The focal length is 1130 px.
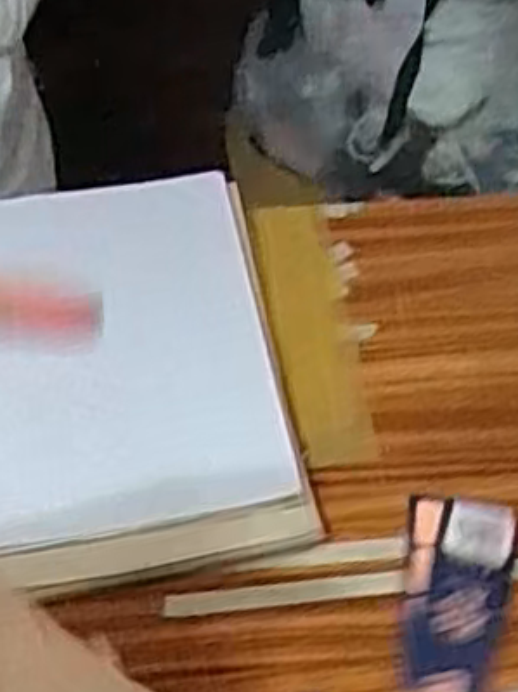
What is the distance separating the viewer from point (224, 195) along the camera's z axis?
28.19 inches

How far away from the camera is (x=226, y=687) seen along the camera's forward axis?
0.553 m

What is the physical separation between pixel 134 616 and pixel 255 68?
1116mm

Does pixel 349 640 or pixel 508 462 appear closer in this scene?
pixel 349 640

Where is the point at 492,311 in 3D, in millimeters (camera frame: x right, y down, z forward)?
(149, -22, 713)

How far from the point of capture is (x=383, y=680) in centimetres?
55.6

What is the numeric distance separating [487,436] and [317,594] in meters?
0.144

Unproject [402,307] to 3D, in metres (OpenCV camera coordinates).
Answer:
(0.091, -0.024, 0.712)

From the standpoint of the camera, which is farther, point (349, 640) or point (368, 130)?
point (368, 130)

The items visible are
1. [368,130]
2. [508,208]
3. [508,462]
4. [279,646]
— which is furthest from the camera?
[368,130]

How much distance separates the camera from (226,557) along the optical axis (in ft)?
1.932

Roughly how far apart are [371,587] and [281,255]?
9.14 inches

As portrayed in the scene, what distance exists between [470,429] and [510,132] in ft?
2.852

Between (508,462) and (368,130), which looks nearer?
(508,462)

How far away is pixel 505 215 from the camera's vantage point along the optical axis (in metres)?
0.758

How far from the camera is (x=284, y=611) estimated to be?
58.0 centimetres

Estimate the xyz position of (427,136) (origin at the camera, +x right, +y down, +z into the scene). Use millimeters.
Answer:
(214, -266, 1431)

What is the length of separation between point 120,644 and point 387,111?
1.011 m

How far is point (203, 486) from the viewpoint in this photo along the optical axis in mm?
602

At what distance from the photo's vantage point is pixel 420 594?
0.590m

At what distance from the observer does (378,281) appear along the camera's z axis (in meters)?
0.724

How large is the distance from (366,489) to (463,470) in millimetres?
58

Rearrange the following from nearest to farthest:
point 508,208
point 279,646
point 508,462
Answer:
1. point 279,646
2. point 508,462
3. point 508,208
